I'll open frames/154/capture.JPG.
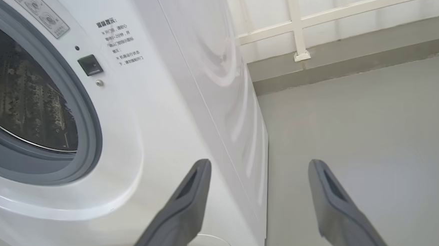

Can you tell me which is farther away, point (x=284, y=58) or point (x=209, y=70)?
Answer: That would be point (x=284, y=58).
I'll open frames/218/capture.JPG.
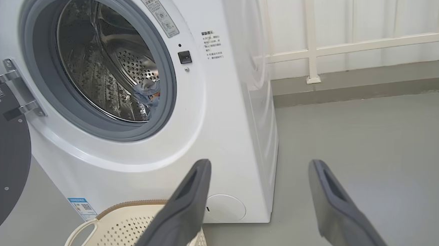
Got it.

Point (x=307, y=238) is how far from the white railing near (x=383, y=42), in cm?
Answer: I'd say 96.2 centimeters.
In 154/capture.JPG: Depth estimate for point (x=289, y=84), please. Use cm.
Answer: That's 100.4 centimeters.
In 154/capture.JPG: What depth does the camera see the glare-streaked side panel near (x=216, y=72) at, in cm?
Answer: Close to 40.6 centimeters.
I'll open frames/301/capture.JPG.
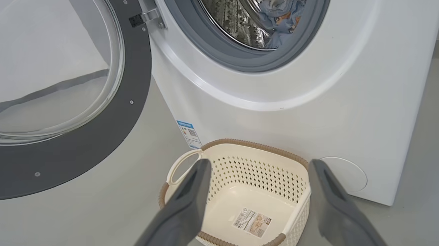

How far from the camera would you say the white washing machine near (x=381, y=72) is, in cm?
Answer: Around 29.9 centimeters.
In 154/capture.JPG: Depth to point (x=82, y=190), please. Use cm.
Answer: Depth: 44.9 centimeters.
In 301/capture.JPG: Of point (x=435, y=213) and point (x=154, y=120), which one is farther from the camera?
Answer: I'd go with point (x=154, y=120).
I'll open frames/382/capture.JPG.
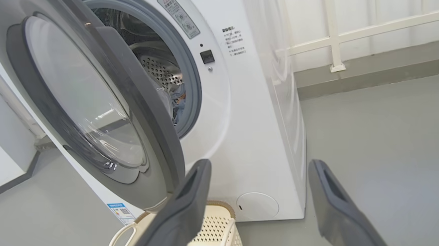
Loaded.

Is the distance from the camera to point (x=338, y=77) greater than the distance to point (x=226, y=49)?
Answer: Yes
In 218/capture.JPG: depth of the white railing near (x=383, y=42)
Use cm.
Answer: The depth is 103.1 centimeters.
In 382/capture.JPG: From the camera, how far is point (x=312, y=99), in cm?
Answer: The camera is 112.7 centimeters from point (x=312, y=99).
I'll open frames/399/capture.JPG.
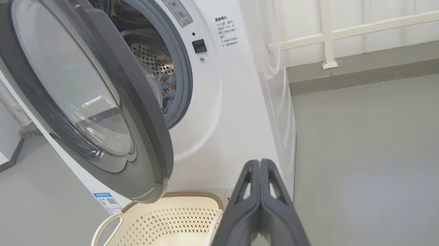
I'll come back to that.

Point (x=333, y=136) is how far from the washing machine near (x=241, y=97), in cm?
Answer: That's roughly 52.1 centimeters.
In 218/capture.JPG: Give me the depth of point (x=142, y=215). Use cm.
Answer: That's 63.7 centimeters.
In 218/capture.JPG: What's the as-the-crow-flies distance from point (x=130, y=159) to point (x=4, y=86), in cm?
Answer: Approximately 28.4 centimeters.
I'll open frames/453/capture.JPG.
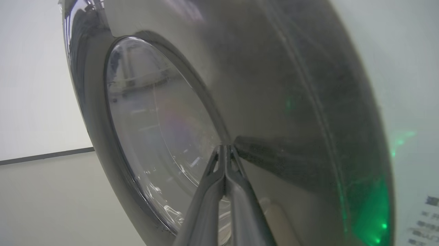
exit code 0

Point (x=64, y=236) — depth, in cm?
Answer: Maybe 63.6 centimeters.
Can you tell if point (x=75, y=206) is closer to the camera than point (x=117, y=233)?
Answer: No
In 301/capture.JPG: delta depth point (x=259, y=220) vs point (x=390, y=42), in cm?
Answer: Point (x=259, y=220) is 24.6 centimeters farther back.
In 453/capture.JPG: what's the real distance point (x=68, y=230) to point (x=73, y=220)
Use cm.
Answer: My estimate is 4.9 centimeters.
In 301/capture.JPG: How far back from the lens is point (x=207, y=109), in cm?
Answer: 59.4 centimeters or so.
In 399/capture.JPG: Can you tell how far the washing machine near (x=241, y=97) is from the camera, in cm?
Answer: That's 44.6 centimeters.
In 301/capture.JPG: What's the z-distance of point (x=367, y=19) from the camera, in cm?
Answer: The camera is 28.6 centimeters from point (x=367, y=19).
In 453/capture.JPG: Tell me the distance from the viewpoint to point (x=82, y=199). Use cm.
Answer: The camera is 79.2 centimeters from point (x=82, y=199).
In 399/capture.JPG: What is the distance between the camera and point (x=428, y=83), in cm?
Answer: About 91.6 centimeters from the camera.
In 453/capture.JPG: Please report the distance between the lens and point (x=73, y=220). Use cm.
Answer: 70.6 centimeters from the camera.
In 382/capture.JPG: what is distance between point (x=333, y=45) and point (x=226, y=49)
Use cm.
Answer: 85.1 centimeters
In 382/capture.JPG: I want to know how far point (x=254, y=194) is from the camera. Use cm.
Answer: 56.7 centimeters.
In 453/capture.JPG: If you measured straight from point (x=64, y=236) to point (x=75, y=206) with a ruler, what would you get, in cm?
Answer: Around 14.2 centimeters, point to point.
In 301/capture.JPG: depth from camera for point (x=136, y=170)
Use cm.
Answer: Close to 79.0 centimeters.
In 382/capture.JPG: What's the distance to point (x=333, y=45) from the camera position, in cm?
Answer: It's 105.4 centimeters away.
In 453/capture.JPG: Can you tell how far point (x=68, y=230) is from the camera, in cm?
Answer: Depth: 66.1 centimeters.
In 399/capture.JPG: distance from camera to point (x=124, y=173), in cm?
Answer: Its depth is about 45.6 centimeters.
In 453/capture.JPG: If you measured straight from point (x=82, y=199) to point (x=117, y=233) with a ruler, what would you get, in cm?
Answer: Roughly 31.5 centimeters in a straight line.
